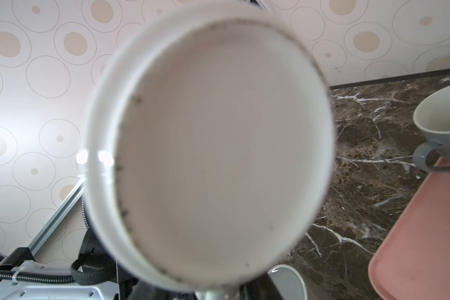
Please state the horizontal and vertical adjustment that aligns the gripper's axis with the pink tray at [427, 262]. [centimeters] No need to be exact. right: 29 cm, down: 16 cm
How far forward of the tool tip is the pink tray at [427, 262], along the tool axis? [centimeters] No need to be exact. approx. 10 cm
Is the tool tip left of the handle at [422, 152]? yes
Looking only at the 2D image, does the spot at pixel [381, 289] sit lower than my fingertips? yes
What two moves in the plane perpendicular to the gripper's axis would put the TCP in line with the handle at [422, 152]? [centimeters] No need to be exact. right: 29 cm, down: 4 cm
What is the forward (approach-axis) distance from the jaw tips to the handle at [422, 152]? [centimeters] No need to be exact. approx. 16 cm
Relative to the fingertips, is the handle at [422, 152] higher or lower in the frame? higher
